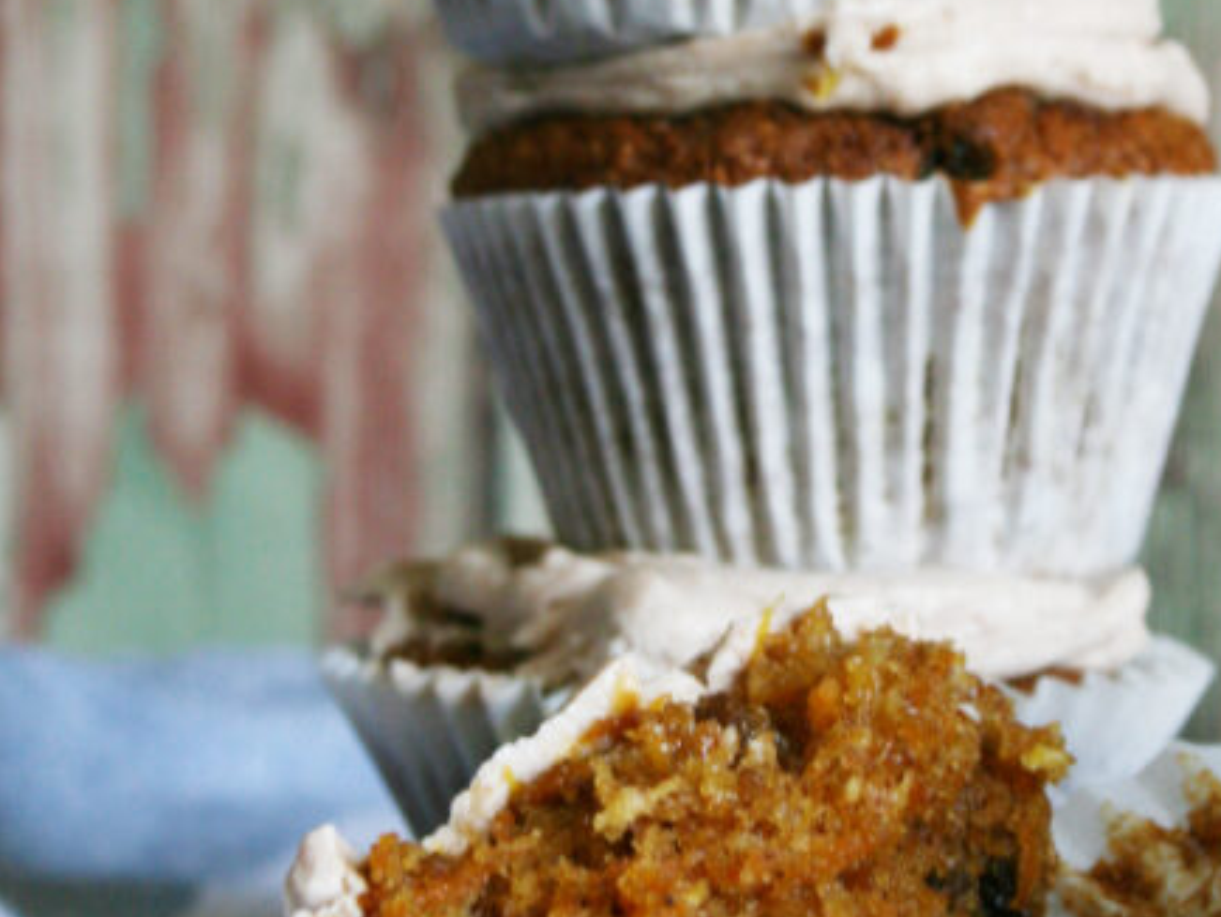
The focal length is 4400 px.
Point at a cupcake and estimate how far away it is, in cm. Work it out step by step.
Location: (670, 611)
Edges: (327, 656), (1197, 656)
Size in pixels = 1197 − 327 = 870 px
Actual size ≈ 7.5 cm
Distance from the camera = focal length × actual size / size in pixels = 4400 × 7.5 / 870 = 37.9 cm
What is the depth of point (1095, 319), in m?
0.381
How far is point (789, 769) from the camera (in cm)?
31.7
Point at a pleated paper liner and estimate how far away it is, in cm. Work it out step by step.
Location: (513, 704)
Edges: (358, 721), (1202, 696)
Size in pixels = √((1202 − 358)² + (721 − 696)²) = 844 px
Actual size ≈ 7.3 cm
Distance from the camera = focal length × actual size / size in pixels = 4400 × 7.3 / 844 = 38.1 cm
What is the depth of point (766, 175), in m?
0.369
